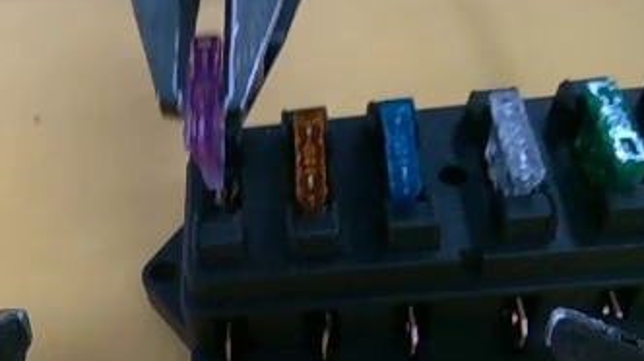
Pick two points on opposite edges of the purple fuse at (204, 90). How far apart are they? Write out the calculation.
True size ~ 2.1 cm
Endpoints: (204, 35), (204, 183)
Apparent size = 183 - 35 = 148 px
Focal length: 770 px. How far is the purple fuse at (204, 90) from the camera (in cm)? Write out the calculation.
Depth = focal length * true size / apparent size = 770 * 2.1 / 148 = 10.9 cm
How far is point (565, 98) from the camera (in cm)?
12.6
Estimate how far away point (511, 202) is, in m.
0.115
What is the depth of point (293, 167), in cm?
12.4
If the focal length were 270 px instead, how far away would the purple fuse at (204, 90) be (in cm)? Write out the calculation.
Depth = focal length * true size / apparent size = 270 * 2.1 / 148 = 3.8 cm
